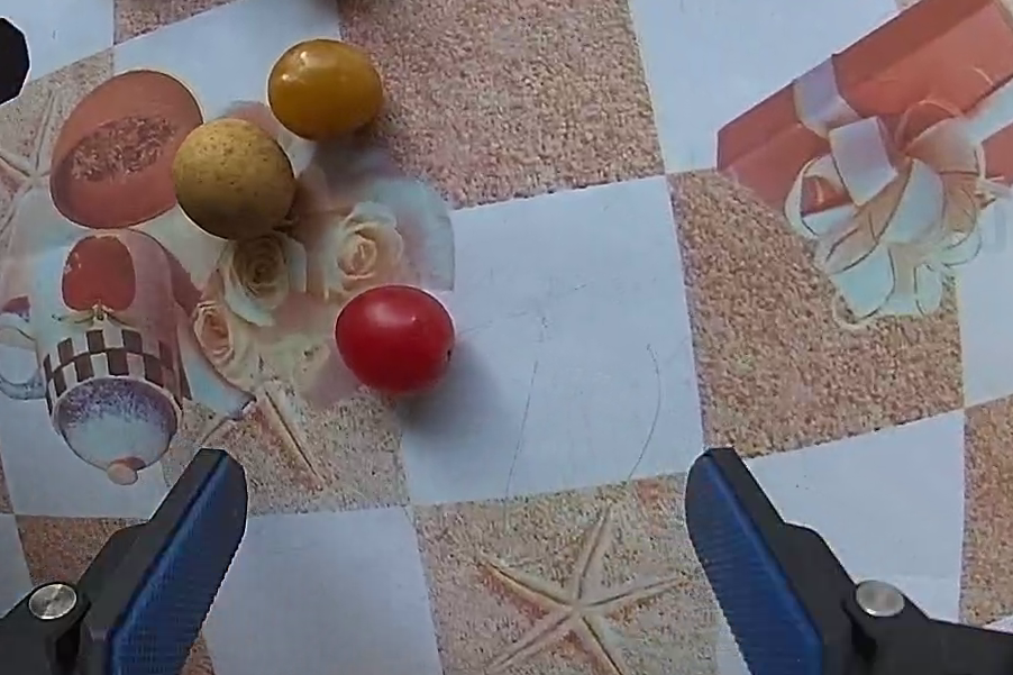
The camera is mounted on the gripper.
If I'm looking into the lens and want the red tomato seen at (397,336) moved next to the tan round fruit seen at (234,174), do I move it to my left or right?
right

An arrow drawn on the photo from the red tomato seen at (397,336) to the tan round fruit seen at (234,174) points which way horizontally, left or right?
left

